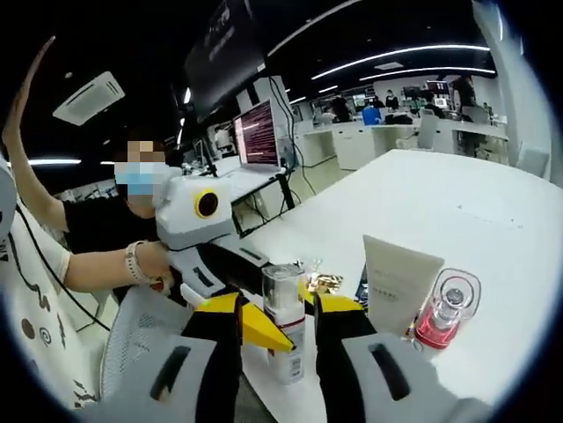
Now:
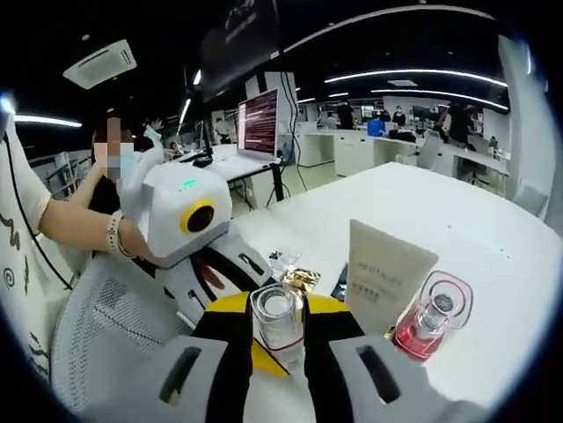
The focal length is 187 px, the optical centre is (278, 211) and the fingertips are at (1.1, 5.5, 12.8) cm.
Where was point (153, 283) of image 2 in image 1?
[184, 310]
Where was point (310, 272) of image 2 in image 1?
[333, 276]
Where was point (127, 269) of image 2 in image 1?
[159, 302]
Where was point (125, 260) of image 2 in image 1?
[153, 293]
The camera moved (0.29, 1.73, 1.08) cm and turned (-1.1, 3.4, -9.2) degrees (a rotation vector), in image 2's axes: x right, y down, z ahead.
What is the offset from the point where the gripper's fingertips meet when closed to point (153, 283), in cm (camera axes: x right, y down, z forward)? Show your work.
Match in image 1: (184, 310)
Lens distortion: too large to triangulate
Depth ≈ 23.7 cm
Right of the camera ≈ -20.4 cm
Down from the camera ≈ 11.6 cm
From the fingertips = (right, down, depth) - fingertips = (-20.4, 11.6, 23.7) - (1.1, 5.5, 12.8) = (-21.5, 6.1, 10.9) cm
If I closed now, would that point be between the fingertips? no
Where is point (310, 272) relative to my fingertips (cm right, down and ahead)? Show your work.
Match in image 1: (333, 276)
Lens distortion: small
Without the rotation = (333, 276) rotated by (1.1, -3.4, 9.2) degrees = (310, 278)
Shift in y = 278 - 272 = 6 px, too small to triangulate
Depth ≈ 31.7 cm
Right of the camera ≈ 5.7 cm
Down from the camera ≈ 10.8 cm
From the fingertips = (right, down, depth) - fingertips = (5.7, 10.8, 31.7) - (1.1, 5.5, 12.8) = (4.6, 5.3, 18.9) cm
If I closed now, would that point be between the fingertips? no
